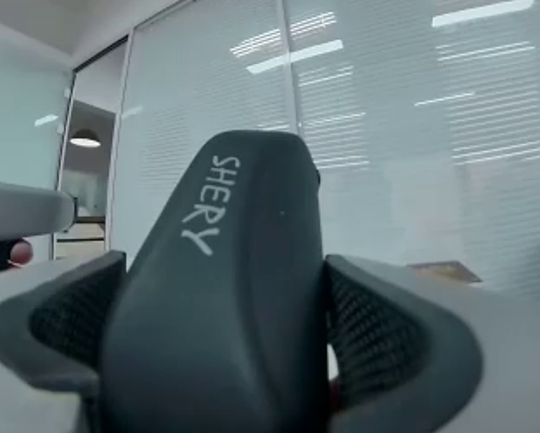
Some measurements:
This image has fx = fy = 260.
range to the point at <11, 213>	10 cm
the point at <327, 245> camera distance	92 cm
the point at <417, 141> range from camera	78 cm
